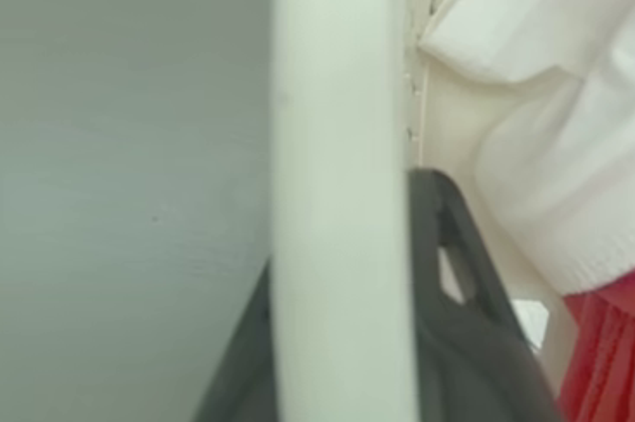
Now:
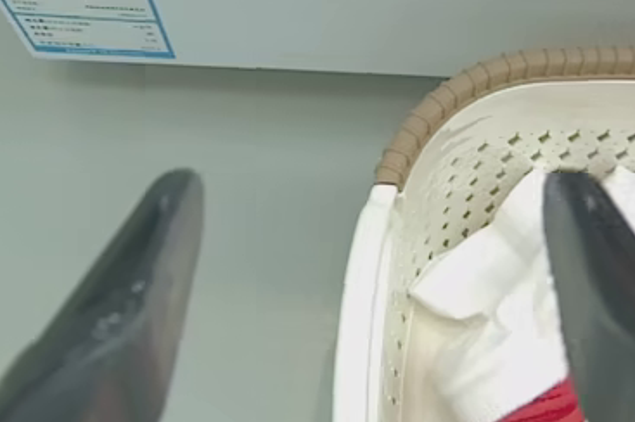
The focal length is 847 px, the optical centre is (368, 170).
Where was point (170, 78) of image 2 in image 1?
out of view
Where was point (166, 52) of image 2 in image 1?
out of view
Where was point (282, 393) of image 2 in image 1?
out of view
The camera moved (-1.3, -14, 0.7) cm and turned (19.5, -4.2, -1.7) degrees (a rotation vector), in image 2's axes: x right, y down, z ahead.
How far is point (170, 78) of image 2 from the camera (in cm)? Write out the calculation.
In image 1: out of view, so can't triangulate
Estimated depth ≈ 46.3 cm
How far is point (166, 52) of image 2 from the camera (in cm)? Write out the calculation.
In image 1: out of view, so can't triangulate
Estimated depth ≈ 42.2 cm
